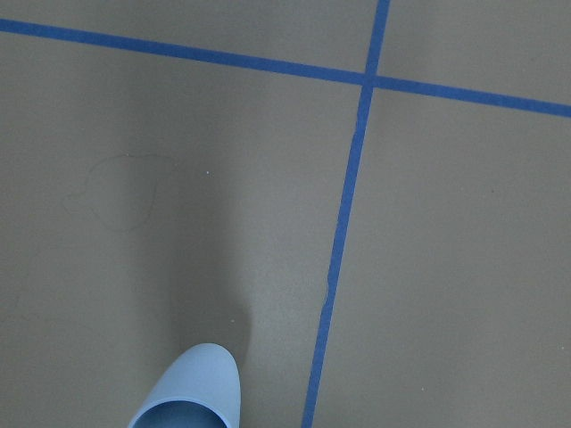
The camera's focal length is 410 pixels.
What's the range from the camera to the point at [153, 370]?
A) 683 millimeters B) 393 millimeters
B
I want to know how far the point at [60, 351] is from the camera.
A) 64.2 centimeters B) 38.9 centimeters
B
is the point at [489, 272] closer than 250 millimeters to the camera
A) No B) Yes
A
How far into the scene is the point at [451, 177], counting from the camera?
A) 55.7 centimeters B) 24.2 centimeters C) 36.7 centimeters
C
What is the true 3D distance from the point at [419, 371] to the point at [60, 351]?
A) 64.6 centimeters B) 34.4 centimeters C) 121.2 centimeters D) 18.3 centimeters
B
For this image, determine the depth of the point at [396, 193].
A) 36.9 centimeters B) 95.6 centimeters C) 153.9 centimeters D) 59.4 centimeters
A
